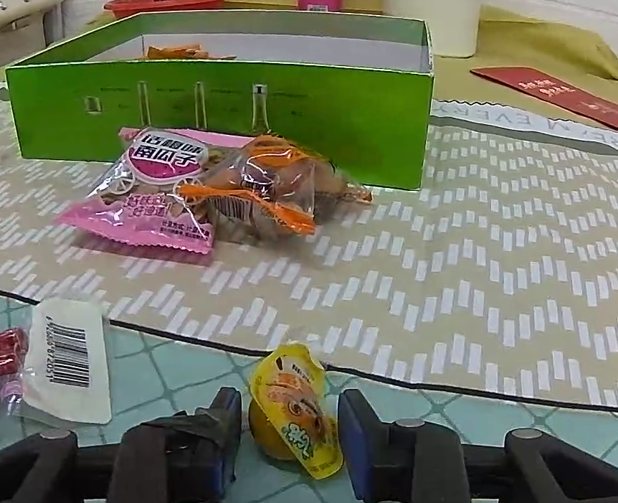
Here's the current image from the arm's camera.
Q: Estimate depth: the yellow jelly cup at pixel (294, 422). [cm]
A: 13.5 cm
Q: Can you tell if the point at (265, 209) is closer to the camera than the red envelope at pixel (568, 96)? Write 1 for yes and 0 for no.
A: 1
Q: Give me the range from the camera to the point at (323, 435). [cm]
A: 13.8 cm
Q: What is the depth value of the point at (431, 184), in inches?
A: 12.2 in
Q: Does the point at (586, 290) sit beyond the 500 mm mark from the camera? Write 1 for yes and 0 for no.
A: 0
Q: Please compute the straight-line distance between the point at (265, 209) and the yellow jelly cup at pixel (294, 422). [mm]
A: 114 mm
